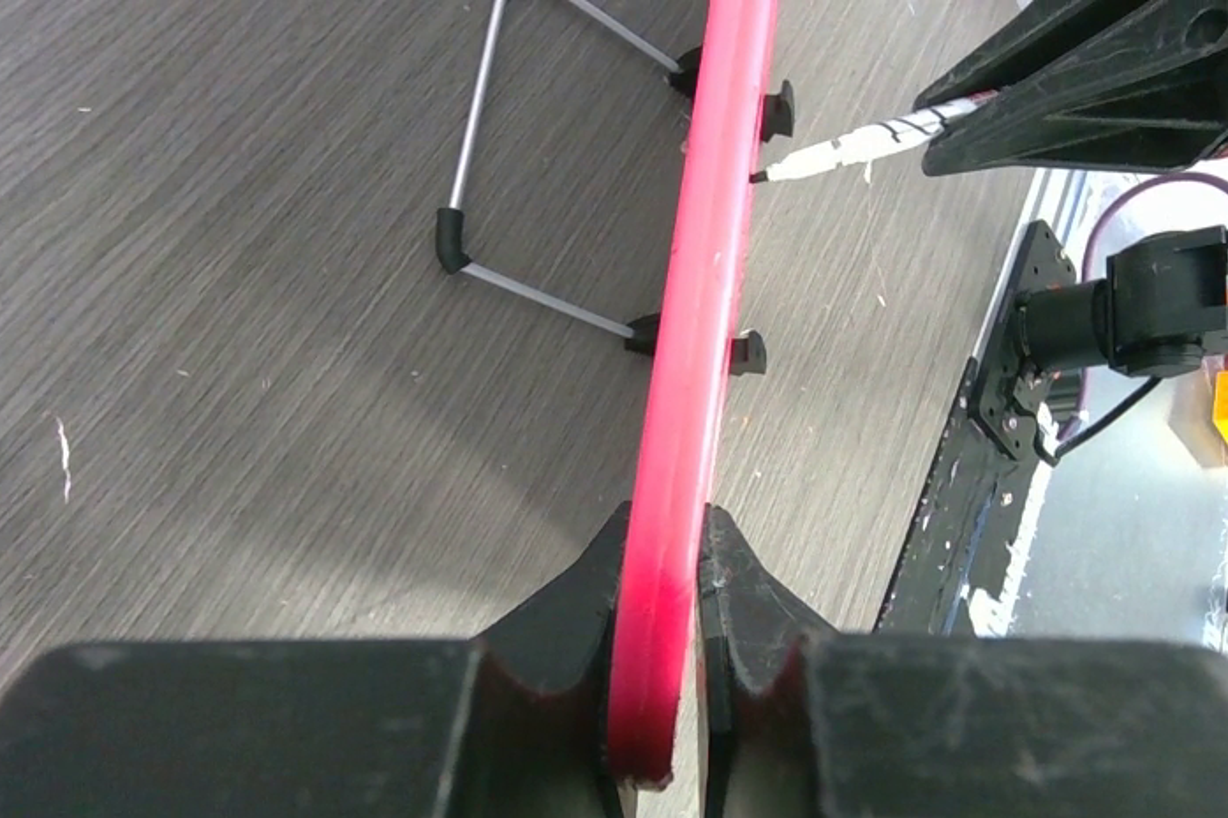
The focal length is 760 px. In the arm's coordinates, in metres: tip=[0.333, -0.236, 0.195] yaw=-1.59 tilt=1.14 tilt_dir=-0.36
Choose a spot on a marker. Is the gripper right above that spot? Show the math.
Marker: at (894, 136)
Going straight down, the gripper lands at: (398, 532)
Error right in the image ≈ 0.089 m
Error up in the image ≈ 0.116 m
Image right, in the arm's axes = (cos(yaw), sin(yaw)) = (cos(-1.59), sin(-1.59)) = (-0.019, -1.000)
Image up, in the arm's axes = (-sin(yaw), cos(yaw)) = (1.000, -0.019)
Move = error right × image right + error up × image up = 0.089 × (-0.019, -1.000) + 0.116 × (1.000, -0.019) = (0.114, -0.091) m
Target = tip + move = (0.333, -0.236) + (0.114, -0.091) = (0.447, -0.327) m
Length of the move = √(0.114² + (-0.091)²) = 0.146 m
Lined up (within 0.02 m)? 0.146 ≥ 0.02, so no
